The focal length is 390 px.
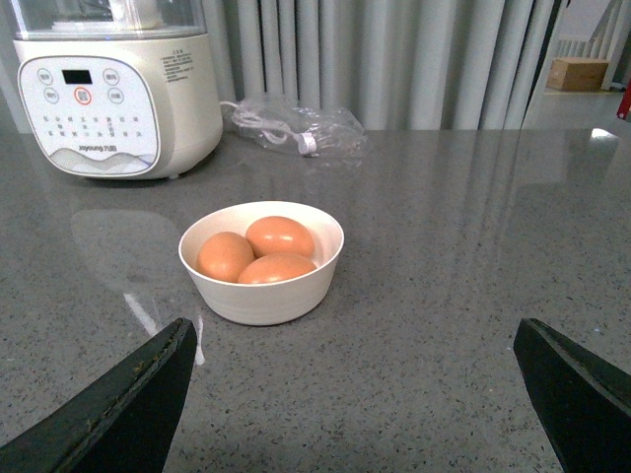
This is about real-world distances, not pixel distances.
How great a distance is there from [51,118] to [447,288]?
1.478ft

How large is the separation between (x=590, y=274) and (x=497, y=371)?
15.2 cm

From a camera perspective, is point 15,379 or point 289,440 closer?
point 289,440

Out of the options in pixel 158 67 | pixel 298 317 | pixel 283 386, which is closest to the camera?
pixel 283 386

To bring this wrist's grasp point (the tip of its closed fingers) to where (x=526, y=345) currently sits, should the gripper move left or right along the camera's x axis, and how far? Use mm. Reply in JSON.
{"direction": "right", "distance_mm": 44}

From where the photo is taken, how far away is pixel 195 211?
0.426 meters

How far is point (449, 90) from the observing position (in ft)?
2.295

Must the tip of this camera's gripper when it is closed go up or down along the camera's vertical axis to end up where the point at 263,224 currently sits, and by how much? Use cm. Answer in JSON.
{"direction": "up", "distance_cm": 3.6}

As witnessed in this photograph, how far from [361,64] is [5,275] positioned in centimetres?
60.3

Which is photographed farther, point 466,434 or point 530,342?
point 466,434

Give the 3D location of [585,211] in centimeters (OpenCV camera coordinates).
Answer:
(28.9, -3.3, 41.8)

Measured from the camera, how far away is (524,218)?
0.406 meters

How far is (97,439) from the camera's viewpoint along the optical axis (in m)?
0.062

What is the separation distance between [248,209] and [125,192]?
0.744 ft

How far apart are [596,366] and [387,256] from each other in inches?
10.49

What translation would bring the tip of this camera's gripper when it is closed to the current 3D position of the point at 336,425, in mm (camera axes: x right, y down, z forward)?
(3, 75, 106)

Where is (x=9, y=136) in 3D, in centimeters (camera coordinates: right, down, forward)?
(-53.3, -18.3, 67.4)

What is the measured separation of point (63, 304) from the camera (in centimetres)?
29.2

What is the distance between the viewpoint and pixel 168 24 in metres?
0.478

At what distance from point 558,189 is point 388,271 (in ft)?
0.947

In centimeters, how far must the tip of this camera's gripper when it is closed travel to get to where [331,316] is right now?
18.0

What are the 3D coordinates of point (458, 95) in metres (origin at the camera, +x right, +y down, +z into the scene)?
(0.256, -0.264, 0.702)

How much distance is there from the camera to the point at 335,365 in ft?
0.791

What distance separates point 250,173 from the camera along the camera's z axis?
521 millimetres

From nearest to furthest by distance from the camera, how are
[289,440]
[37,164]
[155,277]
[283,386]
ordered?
[289,440]
[283,386]
[155,277]
[37,164]

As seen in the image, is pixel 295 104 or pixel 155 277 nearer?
pixel 155 277

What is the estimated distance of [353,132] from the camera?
58.8 centimetres
